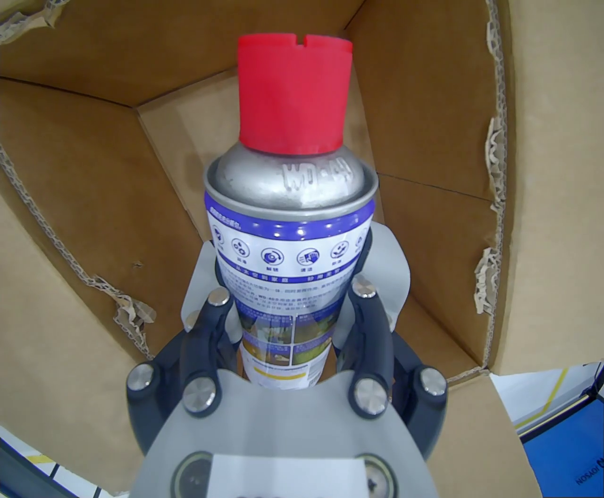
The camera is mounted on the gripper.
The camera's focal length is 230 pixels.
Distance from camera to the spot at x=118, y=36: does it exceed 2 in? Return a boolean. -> true
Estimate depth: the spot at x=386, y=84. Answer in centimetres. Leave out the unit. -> 17.8
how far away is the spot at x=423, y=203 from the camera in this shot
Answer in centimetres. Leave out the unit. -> 19.0
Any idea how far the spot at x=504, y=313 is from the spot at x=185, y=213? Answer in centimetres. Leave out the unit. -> 28.9
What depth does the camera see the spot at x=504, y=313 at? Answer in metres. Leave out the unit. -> 0.143
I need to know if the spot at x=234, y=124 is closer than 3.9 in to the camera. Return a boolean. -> false
